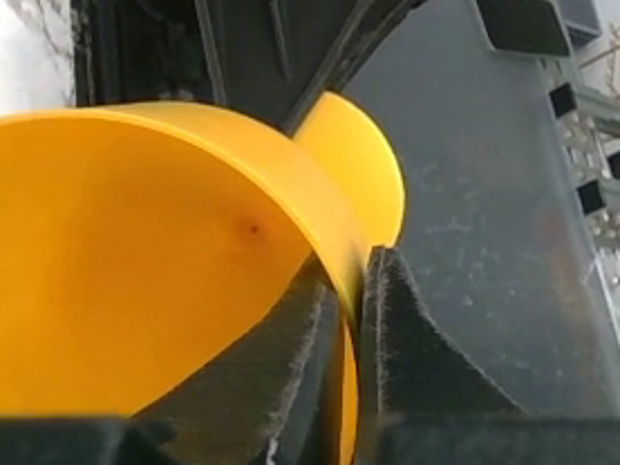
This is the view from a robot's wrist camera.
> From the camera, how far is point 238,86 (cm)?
about 27.8 cm
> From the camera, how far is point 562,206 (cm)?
about 83.0 cm
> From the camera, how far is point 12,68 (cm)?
about 49.8 cm
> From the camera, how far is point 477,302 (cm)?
about 69.3 cm
